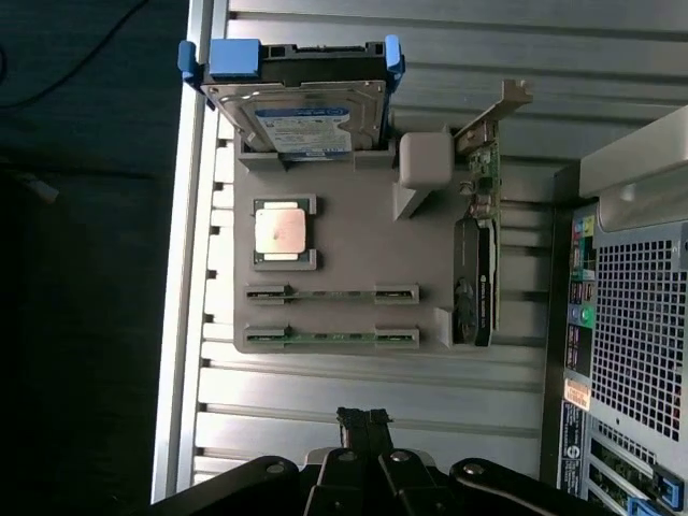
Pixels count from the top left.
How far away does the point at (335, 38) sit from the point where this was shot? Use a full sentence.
The z-distance from the camera to the point at (335, 38) is 0.386 m.
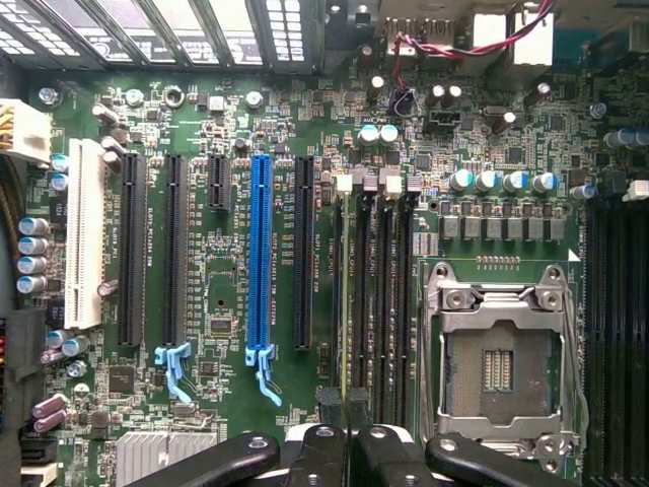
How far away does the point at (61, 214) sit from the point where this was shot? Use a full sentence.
The z-distance from the camera to the point at (61, 214) is 0.189 m.
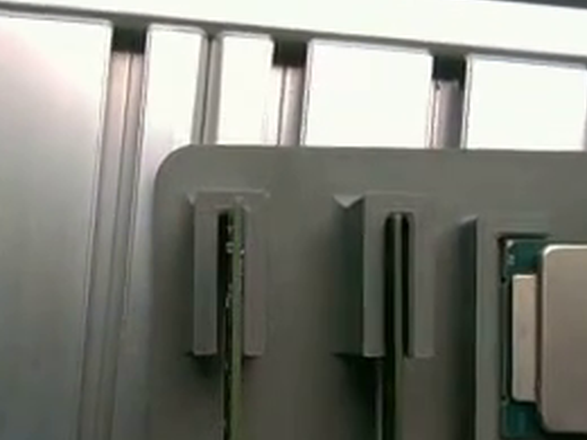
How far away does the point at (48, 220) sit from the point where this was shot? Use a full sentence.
The z-distance from the camera to the point at (48, 220) is 0.214 m.
